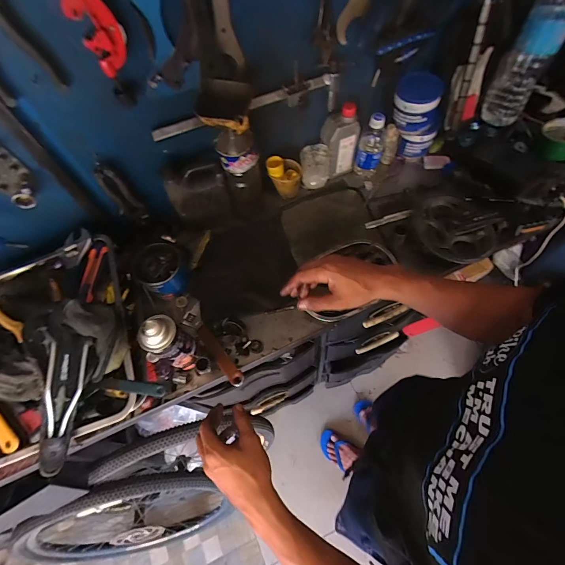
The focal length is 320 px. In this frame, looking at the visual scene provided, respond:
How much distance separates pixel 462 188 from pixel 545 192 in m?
0.170

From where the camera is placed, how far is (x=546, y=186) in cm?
64.4

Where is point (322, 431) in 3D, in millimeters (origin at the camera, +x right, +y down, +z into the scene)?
(171, 630, 1341)

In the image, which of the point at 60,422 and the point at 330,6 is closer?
the point at 60,422

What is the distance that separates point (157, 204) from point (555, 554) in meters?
0.796

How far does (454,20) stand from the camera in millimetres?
637

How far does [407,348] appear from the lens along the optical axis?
1458 millimetres

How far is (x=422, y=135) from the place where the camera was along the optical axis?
79.2 cm

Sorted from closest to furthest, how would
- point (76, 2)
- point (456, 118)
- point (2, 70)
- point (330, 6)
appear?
point (76, 2) → point (2, 70) → point (330, 6) → point (456, 118)

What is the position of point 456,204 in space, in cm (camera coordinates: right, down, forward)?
(40.6, -18.1, 74.0)

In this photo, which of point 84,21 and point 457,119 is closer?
point 84,21

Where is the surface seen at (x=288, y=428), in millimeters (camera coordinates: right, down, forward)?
(24, 618, 1339)

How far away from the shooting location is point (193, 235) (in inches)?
32.44

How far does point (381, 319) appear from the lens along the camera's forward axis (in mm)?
767

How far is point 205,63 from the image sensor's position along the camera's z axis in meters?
0.534

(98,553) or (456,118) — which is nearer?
(456,118)

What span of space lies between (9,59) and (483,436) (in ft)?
2.374

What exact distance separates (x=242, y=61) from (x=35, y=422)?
75.1cm

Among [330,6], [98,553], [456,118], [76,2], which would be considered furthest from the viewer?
[98,553]

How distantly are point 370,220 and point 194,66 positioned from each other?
1.592 feet

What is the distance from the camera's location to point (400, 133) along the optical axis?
78.9cm

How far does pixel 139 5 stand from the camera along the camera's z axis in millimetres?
450

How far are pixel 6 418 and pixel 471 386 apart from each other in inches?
28.37
